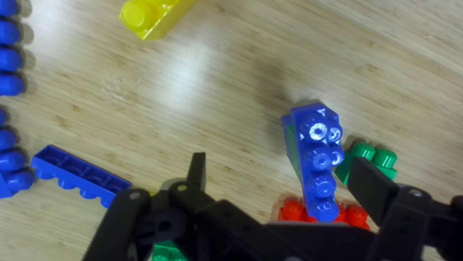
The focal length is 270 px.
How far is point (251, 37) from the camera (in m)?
0.32
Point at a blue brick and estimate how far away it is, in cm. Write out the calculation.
Position in the image: (55, 164)
Edge pixels: (74, 188), (86, 162)
Span in the image = √((86 - 74)² + (188 - 162)²) = 29 px
True span ≈ 3.8 cm
Depth = focal length · true span / span in the image = 270 · 3.8 / 29 = 35.4 cm
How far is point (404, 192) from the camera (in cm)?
11.6
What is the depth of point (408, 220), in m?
0.09
